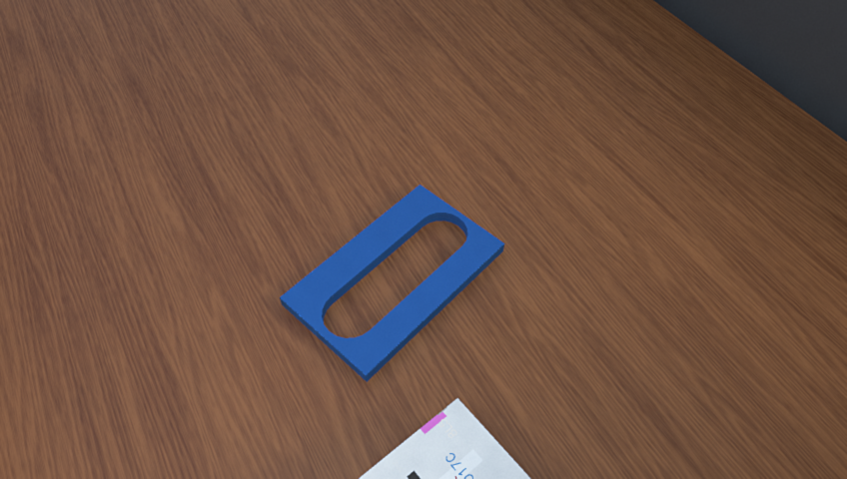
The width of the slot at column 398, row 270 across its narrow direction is 2 in.
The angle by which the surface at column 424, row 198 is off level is 0 deg.
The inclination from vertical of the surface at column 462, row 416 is 90 deg.
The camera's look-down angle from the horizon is 53 deg.
